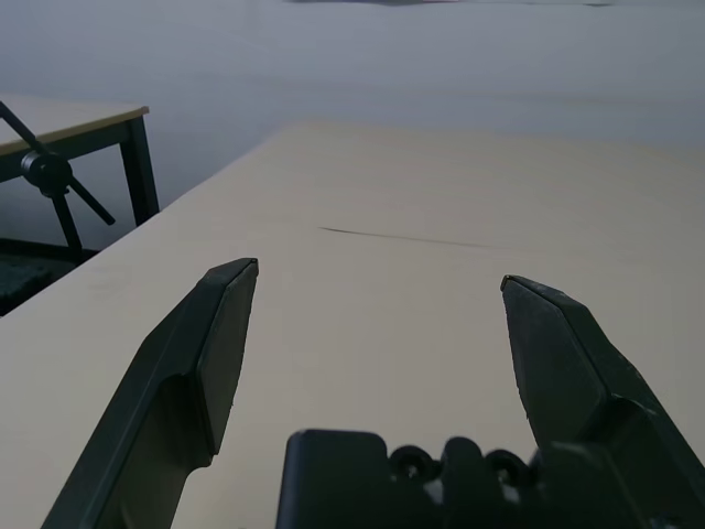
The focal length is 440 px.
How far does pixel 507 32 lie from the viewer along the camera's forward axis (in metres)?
0.846

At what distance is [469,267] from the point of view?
1.174 ft

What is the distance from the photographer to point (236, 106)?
110.8cm

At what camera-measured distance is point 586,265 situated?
357 millimetres

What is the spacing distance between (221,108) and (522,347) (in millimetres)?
1162

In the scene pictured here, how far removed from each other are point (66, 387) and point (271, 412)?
119mm

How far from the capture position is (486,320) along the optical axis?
0.292 m

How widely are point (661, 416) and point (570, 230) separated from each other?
0.383m

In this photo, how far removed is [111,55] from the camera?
1.128 m

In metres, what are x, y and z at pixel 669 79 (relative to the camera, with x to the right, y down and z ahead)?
(0.596, -0.349, 0.807)

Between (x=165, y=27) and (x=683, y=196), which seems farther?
(x=165, y=27)

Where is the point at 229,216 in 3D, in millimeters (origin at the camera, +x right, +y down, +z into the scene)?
(-130, -54, 467)

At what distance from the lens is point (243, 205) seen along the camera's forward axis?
49.8 cm

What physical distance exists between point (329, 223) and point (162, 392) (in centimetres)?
37.9

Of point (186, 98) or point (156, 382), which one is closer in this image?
point (156, 382)

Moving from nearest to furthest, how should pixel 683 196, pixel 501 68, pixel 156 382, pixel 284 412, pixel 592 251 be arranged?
pixel 156 382, pixel 284 412, pixel 592 251, pixel 683 196, pixel 501 68

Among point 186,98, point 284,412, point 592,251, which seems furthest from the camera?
point 186,98

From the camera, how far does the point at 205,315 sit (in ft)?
0.290

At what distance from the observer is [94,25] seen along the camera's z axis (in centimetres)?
109.9

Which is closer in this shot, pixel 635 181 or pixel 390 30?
pixel 635 181

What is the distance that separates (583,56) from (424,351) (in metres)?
0.826

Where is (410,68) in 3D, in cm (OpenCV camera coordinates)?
(12.7, -42.6, 93.3)

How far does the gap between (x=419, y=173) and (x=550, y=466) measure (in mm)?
557
